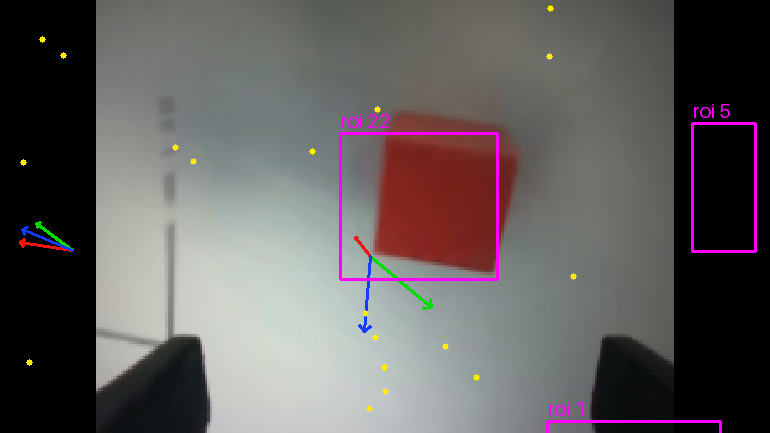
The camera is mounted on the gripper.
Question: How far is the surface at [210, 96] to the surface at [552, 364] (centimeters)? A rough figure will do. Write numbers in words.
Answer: Twenty-three centimetres

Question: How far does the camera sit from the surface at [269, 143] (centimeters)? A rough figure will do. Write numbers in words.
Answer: Twenty-two centimetres

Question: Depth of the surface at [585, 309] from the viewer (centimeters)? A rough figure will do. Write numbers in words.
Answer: Twenty-four centimetres

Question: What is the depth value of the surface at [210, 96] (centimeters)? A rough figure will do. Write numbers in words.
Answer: Twenty-one centimetres

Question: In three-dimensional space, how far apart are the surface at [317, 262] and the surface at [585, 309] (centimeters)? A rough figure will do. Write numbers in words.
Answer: Fourteen centimetres

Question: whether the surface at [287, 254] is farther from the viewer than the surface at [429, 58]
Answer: Yes

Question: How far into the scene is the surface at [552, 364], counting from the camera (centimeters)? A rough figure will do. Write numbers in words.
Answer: Twenty-five centimetres

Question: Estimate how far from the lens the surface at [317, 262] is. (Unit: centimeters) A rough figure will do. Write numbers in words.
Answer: Twenty-four centimetres

